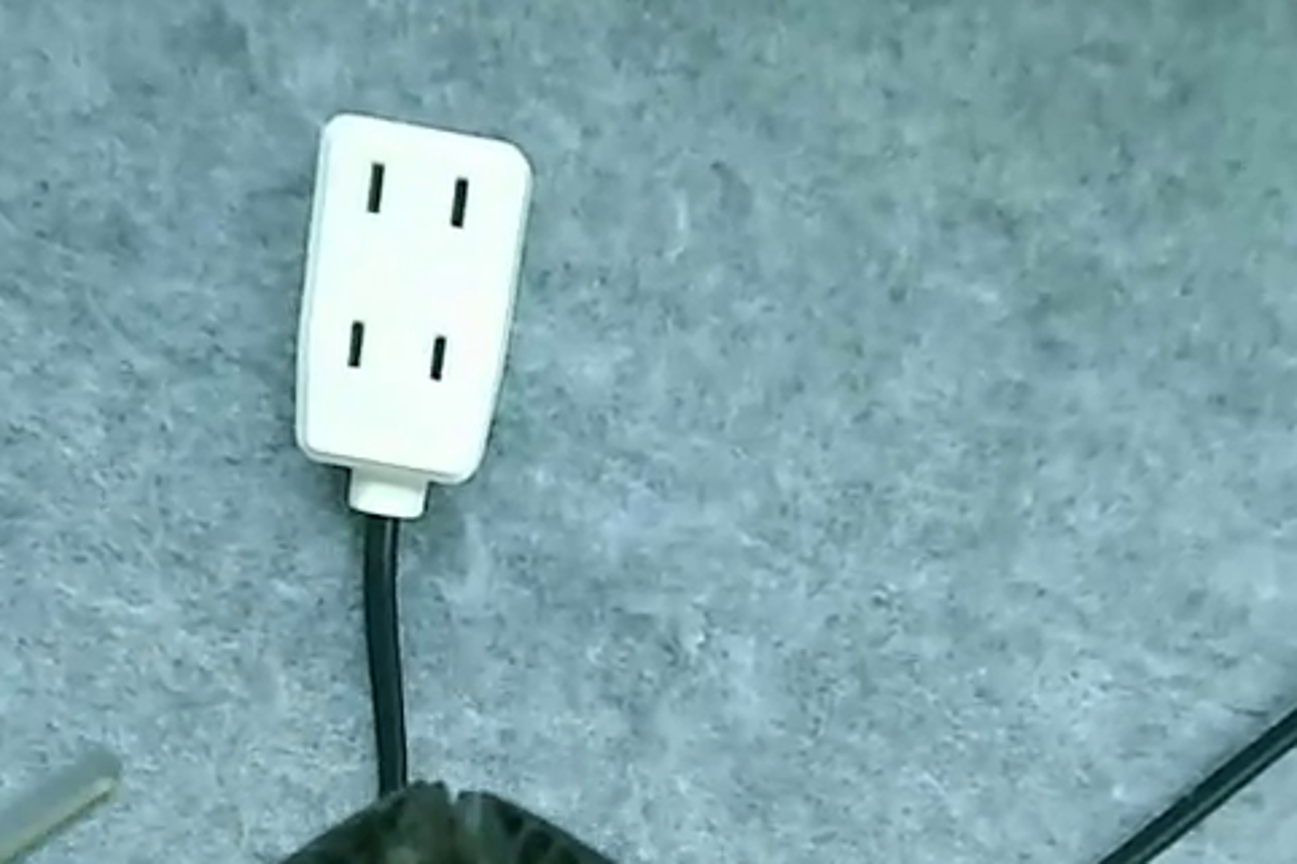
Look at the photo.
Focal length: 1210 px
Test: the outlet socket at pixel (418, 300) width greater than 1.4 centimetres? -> yes
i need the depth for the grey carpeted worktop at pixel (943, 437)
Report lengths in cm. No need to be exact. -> Around 20 centimetres.
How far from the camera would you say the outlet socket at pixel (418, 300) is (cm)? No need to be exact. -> About 18 centimetres.
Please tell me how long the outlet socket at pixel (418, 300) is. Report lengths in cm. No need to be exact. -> Approximately 6 centimetres.
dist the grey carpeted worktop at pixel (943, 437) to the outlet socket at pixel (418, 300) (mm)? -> Looks like 88 millimetres.
